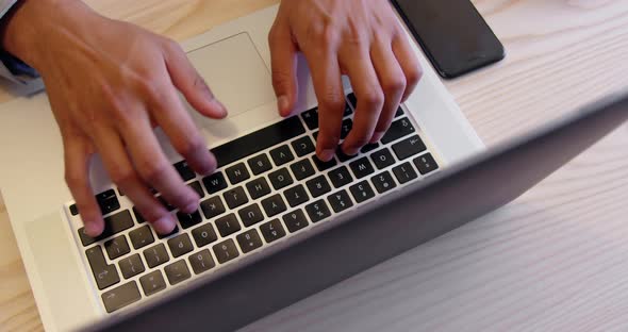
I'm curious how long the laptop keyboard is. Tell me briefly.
close to 10.8 in
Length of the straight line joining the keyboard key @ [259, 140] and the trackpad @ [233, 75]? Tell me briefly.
Straight line: 2.8 in.
